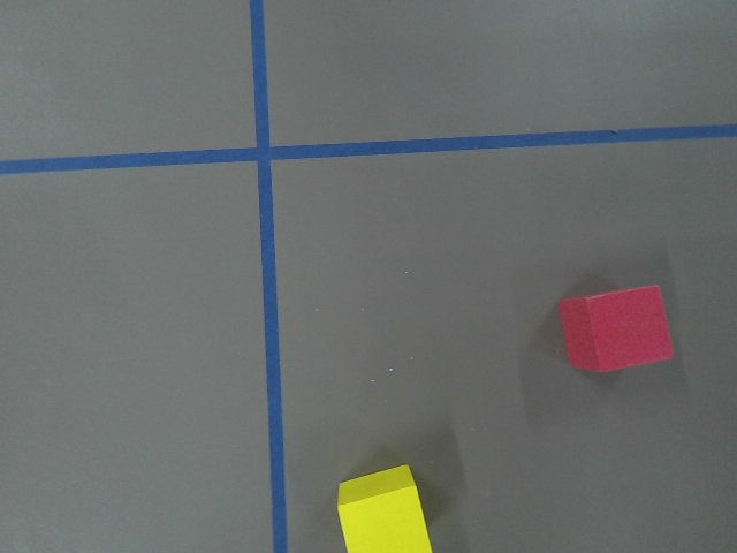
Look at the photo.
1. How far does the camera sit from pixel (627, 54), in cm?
Estimated at 41.5 cm.
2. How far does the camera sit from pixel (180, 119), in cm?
Estimated at 39.7 cm.
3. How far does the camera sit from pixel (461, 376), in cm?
Estimated at 39.2 cm.
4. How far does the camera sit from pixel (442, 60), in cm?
Estimated at 40.9 cm.
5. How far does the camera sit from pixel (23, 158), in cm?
Estimated at 39.0 cm.
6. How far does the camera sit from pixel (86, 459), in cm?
Estimated at 37.6 cm.
